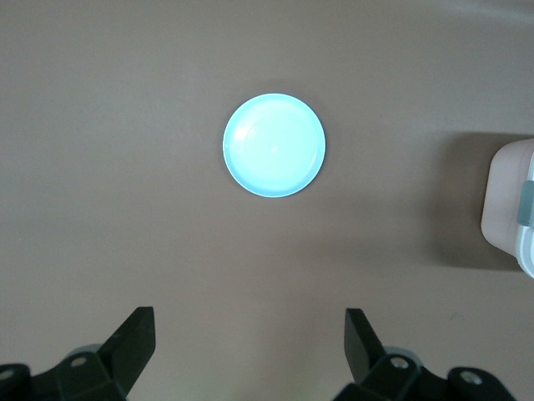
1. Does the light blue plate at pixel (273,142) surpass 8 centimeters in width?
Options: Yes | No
Yes
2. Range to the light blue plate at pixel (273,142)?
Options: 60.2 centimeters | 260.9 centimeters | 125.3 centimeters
60.2 centimeters
